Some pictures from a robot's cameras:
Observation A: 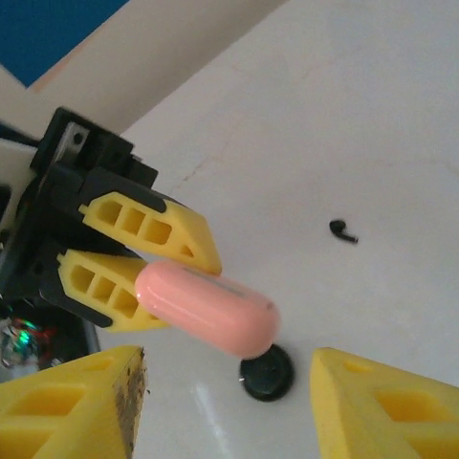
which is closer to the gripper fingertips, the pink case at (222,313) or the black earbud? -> pink case
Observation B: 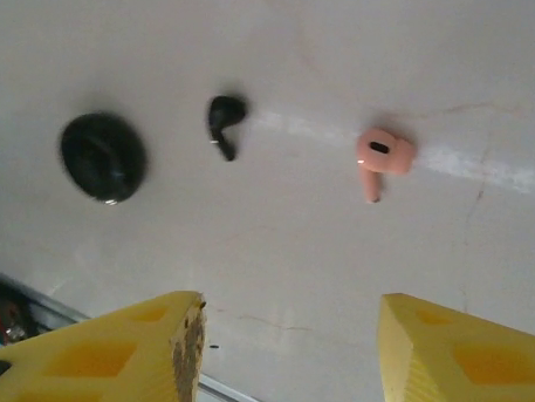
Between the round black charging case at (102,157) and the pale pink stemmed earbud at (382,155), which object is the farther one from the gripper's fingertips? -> round black charging case
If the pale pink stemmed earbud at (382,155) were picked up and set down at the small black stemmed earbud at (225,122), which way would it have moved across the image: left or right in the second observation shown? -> left
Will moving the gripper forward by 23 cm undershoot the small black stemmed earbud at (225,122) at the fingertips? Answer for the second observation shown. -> no
